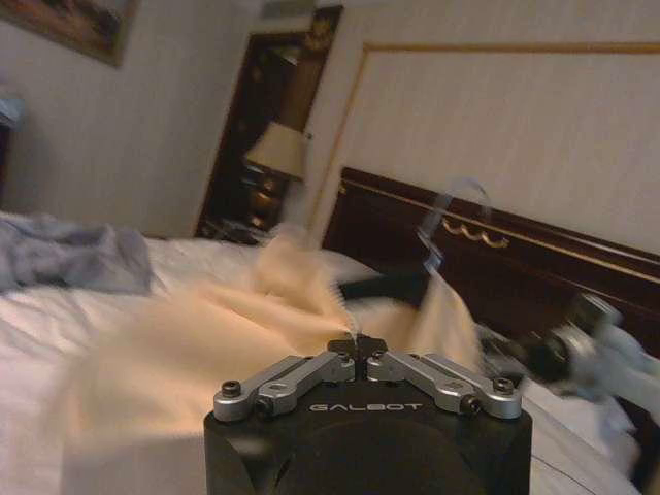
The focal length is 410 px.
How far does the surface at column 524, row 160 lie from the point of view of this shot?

It's about 1.92 m away.

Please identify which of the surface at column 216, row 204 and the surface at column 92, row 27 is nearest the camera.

It looks like the surface at column 92, row 27 is nearer.

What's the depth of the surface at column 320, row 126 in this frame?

Roughly 2.91 m.

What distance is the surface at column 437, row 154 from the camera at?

I'd say 2.24 m.

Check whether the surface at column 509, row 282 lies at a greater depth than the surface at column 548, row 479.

yes

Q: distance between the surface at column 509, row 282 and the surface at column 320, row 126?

Close to 1.73 m.

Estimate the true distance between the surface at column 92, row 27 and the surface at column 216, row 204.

Just about 1.65 m.

